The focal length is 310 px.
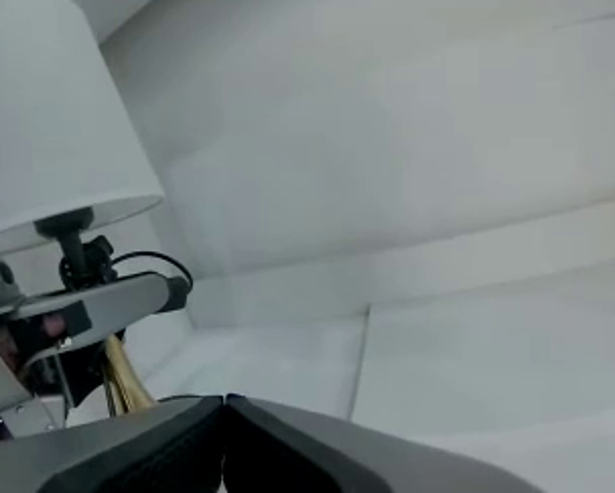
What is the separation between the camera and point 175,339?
431 mm

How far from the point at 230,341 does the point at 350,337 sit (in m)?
0.172

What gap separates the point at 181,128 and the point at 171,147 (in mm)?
33

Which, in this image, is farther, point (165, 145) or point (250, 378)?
point (165, 145)

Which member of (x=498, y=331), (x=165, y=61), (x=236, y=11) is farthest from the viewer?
(x=165, y=61)

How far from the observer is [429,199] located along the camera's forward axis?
0.352 meters

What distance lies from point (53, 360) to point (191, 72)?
379mm

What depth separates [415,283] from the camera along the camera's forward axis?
371 mm

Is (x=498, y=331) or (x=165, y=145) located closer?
(x=498, y=331)

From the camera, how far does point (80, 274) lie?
0.179m

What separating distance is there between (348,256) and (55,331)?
12.70 inches

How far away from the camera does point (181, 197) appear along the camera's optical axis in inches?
16.95

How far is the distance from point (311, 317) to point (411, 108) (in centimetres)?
28.5

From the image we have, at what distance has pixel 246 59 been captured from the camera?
340mm

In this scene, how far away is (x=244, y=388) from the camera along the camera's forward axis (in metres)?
0.312

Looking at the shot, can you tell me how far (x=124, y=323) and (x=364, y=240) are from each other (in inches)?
11.43

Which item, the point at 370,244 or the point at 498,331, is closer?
the point at 498,331

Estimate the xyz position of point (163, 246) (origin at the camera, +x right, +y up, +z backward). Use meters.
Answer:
(-0.226, -0.001, -0.447)

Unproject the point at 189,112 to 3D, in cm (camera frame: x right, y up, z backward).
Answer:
(-15.6, 18.7, -38.0)

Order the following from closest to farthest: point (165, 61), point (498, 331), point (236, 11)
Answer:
point (498, 331) → point (236, 11) → point (165, 61)

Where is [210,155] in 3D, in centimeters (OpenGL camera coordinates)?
(-13.0, 12.7, -39.6)

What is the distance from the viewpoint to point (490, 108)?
30.4 cm

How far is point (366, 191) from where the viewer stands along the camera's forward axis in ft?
1.202
